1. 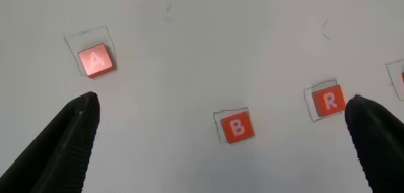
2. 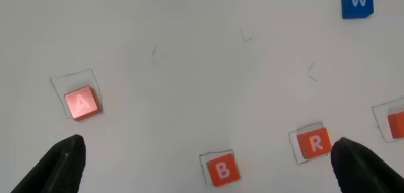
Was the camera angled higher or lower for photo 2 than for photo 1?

higher

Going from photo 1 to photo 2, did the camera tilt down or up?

up

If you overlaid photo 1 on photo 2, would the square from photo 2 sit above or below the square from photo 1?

below

